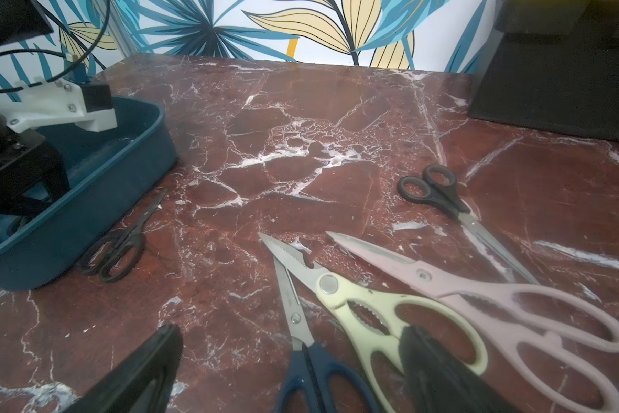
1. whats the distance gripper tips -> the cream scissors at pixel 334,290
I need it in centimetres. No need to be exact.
approximately 10 centimetres
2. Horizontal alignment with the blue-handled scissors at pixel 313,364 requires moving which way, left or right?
right
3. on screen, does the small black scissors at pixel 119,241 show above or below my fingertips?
above
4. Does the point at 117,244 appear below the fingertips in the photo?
no
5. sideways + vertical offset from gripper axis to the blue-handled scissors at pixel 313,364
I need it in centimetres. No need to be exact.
right 2 centimetres; down 8 centimetres
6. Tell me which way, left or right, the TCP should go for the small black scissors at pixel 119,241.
left
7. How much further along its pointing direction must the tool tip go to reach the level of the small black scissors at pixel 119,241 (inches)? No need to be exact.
approximately 6 inches
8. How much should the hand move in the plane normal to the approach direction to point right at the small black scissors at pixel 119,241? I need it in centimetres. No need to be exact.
left 19 centimetres; down 6 centimetres
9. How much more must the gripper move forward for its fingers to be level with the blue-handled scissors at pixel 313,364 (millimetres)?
approximately 37 millimetres
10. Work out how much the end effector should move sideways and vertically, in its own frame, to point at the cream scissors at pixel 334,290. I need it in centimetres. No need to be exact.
right 4 centimetres; down 6 centimetres
